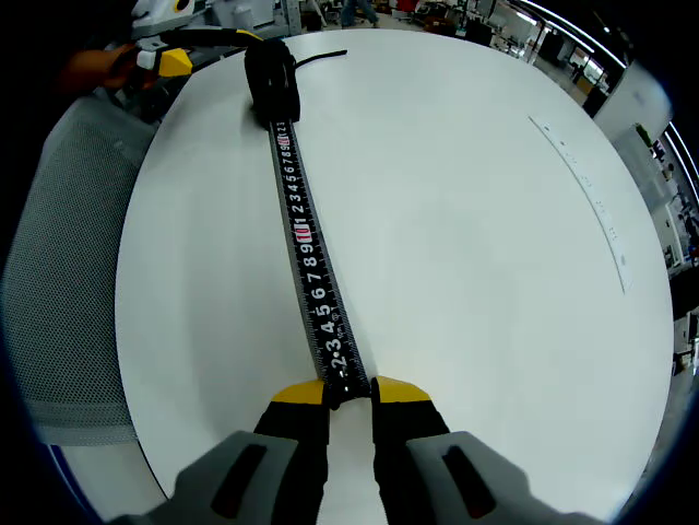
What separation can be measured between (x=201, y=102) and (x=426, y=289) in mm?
399

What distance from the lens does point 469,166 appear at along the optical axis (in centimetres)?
17.5

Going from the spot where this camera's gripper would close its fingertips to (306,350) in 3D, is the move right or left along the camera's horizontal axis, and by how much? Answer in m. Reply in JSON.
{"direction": "left", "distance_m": 0.032}

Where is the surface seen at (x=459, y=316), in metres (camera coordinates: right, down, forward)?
(0.068, 0.030, 0.136)

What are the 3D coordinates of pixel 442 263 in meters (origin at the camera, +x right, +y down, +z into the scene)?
(0.060, -0.005, 0.147)

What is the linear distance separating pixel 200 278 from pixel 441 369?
17.6 cm

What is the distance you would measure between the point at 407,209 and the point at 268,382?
0.490 ft

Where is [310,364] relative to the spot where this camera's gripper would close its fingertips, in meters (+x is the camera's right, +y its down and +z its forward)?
(-0.029, -0.006, 0.002)

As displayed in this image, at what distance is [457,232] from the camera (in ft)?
0.51

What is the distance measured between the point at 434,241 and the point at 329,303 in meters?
0.08

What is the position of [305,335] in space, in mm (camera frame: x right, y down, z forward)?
(-29, 39, 133)

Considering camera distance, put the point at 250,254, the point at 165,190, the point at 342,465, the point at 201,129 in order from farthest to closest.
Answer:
the point at 201,129 > the point at 165,190 > the point at 250,254 > the point at 342,465

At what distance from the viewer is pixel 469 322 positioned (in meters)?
0.14

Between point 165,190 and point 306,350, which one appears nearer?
point 306,350

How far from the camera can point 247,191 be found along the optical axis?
0.16 meters

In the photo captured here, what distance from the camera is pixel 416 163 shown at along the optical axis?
6.83 inches

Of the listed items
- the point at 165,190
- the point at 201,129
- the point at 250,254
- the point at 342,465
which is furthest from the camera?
the point at 201,129

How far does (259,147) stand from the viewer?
7.12 inches

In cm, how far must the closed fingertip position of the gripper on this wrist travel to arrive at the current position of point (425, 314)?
5.5

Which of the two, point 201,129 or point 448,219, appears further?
point 201,129

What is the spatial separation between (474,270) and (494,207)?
0.212 ft

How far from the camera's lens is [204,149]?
185 mm

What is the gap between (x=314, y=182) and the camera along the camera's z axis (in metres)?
0.17

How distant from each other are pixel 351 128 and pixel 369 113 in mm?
34

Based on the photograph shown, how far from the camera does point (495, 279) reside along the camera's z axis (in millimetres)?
144

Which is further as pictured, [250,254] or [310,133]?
[310,133]

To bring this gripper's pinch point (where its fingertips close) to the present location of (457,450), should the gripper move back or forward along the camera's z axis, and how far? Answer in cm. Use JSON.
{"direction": "back", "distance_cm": 7.8}
